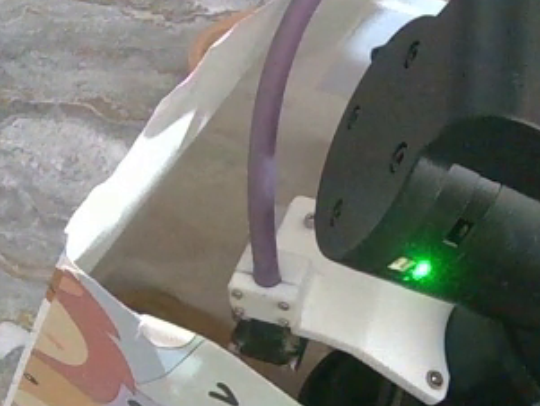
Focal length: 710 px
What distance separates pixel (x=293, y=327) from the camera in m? 0.210
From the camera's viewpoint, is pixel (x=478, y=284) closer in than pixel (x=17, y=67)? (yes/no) yes
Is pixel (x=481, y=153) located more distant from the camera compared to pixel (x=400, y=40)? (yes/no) no
